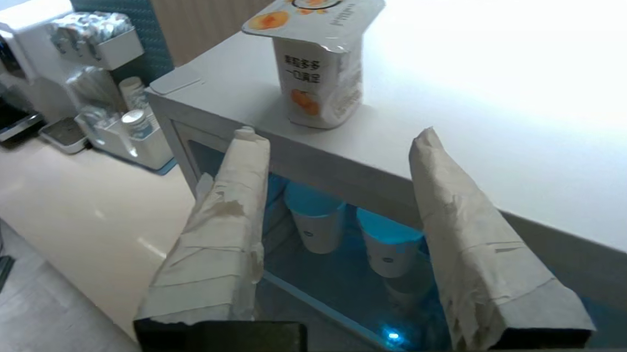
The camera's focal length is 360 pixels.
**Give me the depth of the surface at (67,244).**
809 millimetres.

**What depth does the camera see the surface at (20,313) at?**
1232 millimetres.

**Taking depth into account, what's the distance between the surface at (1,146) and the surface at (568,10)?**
1532 millimetres.

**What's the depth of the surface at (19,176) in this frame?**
1034 millimetres.

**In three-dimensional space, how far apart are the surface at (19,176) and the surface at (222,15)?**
764 millimetres.

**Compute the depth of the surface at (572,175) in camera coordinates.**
174 millimetres.

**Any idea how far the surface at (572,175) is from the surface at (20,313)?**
1635 millimetres.

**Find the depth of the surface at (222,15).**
976 millimetres.

